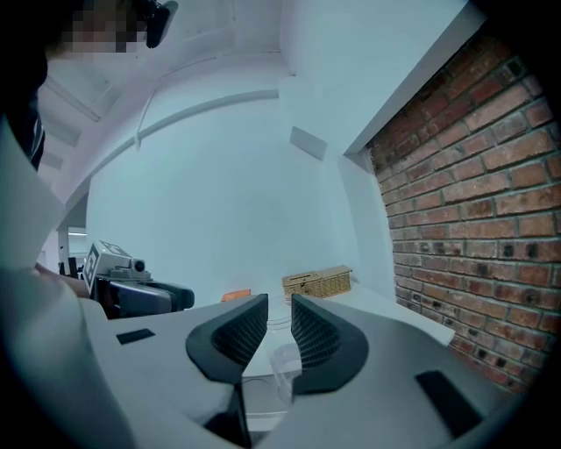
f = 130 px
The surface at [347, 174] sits 0.58 m from the camera.
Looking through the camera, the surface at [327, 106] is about 0.51 m away.
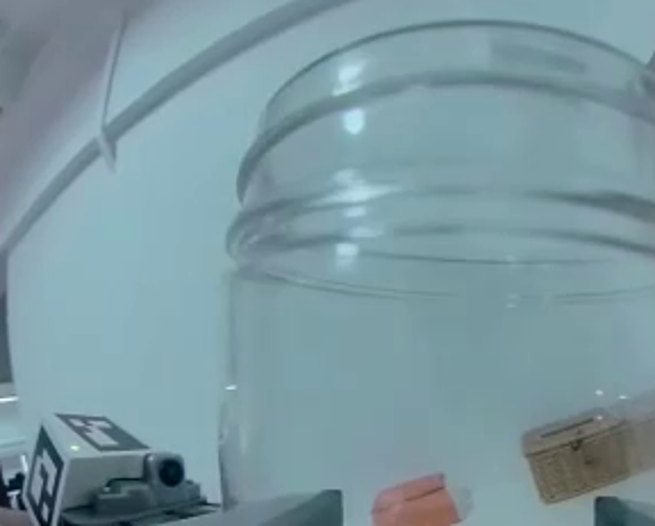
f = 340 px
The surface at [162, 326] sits 0.95 m from the camera.
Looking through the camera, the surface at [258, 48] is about 1.03 m away.
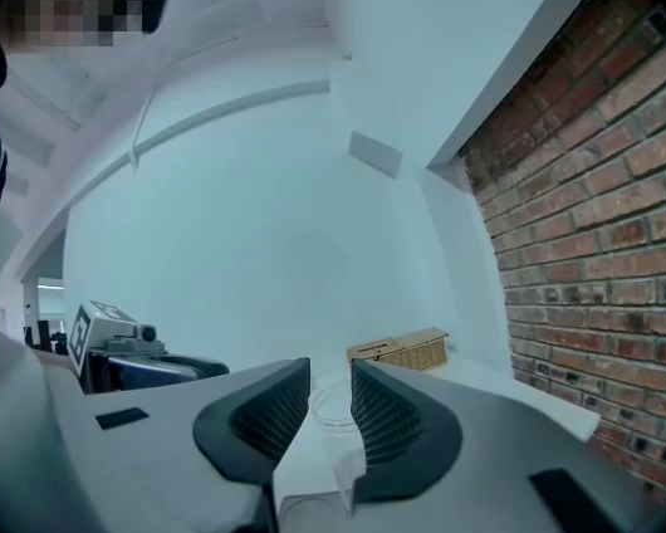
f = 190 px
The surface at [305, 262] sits 0.68 m from the camera.
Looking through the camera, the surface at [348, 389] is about 0.55 m away.
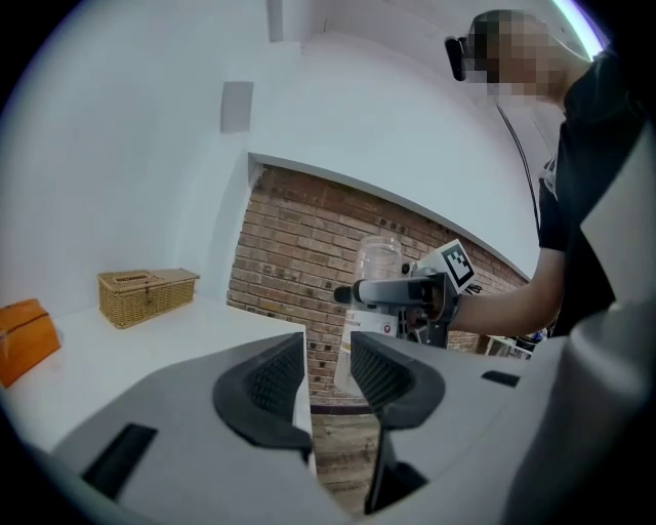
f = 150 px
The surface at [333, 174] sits 0.64 m from the camera.
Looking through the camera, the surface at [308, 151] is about 0.59 m away.
